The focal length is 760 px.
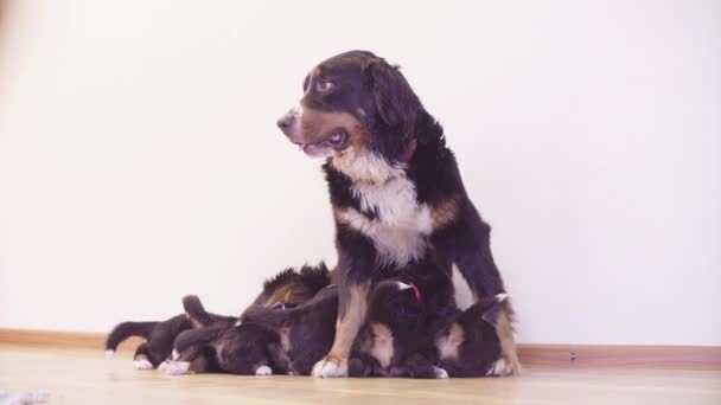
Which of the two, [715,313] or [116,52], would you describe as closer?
[715,313]

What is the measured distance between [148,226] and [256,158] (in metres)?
0.90

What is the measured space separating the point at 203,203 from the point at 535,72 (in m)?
1.96

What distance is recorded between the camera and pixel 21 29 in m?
5.38

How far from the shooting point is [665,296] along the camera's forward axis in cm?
255

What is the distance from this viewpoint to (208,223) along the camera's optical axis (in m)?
4.02

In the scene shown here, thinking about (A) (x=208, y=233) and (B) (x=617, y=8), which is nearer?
(B) (x=617, y=8)

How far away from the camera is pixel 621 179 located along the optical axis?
2.67 meters

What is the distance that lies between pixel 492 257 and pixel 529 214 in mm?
323

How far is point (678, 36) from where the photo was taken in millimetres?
2590

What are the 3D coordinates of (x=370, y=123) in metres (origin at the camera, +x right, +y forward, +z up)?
(0.03, 2.53, 0.26)

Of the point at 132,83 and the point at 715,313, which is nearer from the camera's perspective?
the point at 715,313

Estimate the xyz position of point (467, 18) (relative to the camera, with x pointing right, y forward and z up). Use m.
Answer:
(0.44, 3.11, 0.76)

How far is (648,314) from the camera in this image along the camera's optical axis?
2590 mm

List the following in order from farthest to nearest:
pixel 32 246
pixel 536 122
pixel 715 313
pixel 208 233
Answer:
pixel 32 246, pixel 208 233, pixel 536 122, pixel 715 313

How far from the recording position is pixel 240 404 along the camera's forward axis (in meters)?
1.65

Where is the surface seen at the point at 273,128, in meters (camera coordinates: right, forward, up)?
(-0.43, 3.77, 0.37)

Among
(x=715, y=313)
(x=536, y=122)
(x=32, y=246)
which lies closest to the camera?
(x=715, y=313)

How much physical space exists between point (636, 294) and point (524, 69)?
0.95m

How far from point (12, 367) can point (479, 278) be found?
6.08 ft

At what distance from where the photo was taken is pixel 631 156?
266 cm

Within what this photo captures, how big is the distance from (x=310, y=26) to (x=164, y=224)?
4.62 feet

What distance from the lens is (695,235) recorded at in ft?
8.22
